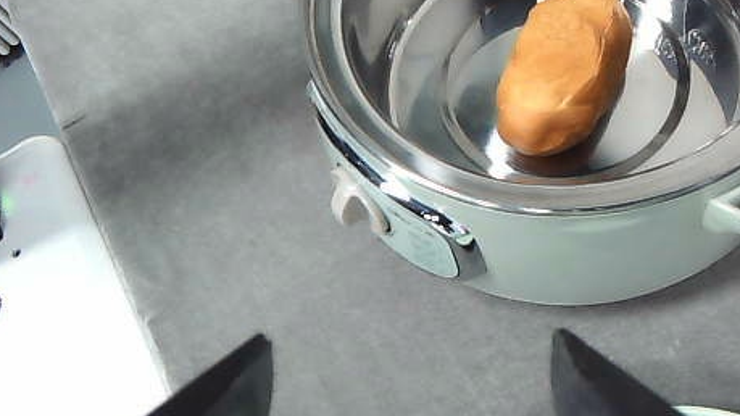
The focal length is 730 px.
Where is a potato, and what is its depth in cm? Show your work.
Location: (561, 79)
Edge pixels: (514, 50), (616, 93)
Apparent size = √((616 - 514)² + (93 - 50)²) = 111 px
Physical size ≈ 5.5 cm
Depth = focal length · physical size / apparent size = 730 · 5.5 / 111 = 36.2 cm
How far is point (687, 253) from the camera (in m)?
0.318
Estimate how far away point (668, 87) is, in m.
0.395
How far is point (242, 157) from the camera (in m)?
0.476
